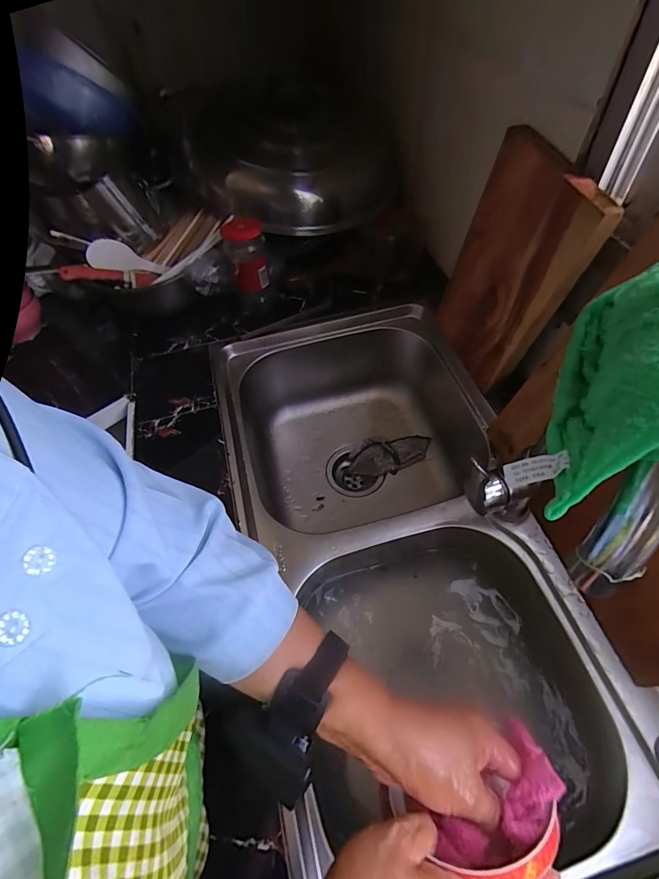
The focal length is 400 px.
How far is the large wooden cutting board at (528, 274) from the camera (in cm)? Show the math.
Opposite edges: (570, 162), (446, 338)
Actual size ≈ 28.7 cm
Size in pixels = √((570 - 446)² + (338 - 162)²) = 215 px
Depth = focal length · actual size / size in pixels = 400 · 28.7 / 215 = 53.4 cm
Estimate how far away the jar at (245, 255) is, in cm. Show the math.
Opposite edges: (239, 217), (251, 294)
Actual size ≈ 12.7 cm
Size in pixels = √((251 - 239)² + (294 - 217)²) = 78 px
Depth = focal length · actual size / size in pixels = 400 · 12.7 / 78 = 65.1 cm
